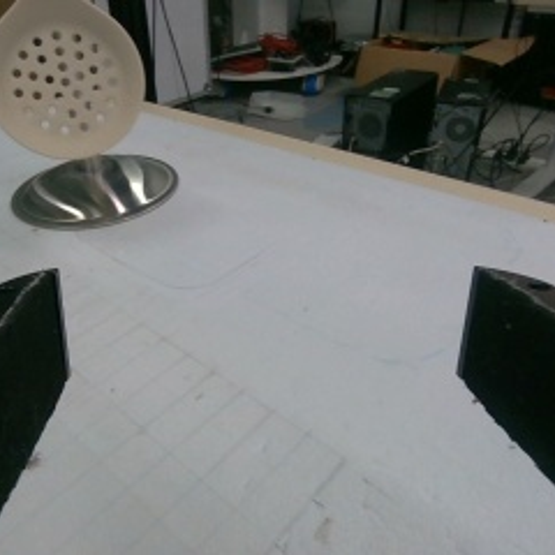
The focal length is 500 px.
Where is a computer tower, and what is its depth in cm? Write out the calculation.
Position in the image: (461, 105)
Edge pixels: (436, 122), (479, 132)
Size in the image = √((479 - 436)² + (132 - 122)²) = 44 px
Real size ≈ 13.1 cm
Depth = focal length · real size / size in the image = 500 · 13.1 / 44 = 148.9 cm
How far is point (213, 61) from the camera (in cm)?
295.5
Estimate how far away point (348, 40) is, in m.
3.398
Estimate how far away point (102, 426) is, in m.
0.234
